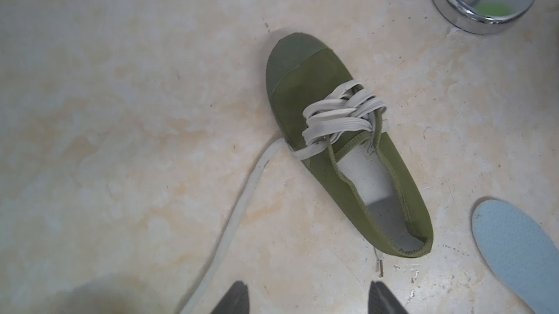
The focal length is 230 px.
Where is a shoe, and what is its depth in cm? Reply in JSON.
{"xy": [328, 113], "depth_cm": 20.2}
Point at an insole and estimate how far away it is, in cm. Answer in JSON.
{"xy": [522, 256], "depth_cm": 27.8}
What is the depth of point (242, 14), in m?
0.297
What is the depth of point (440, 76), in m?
0.304
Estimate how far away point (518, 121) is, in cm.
30.3
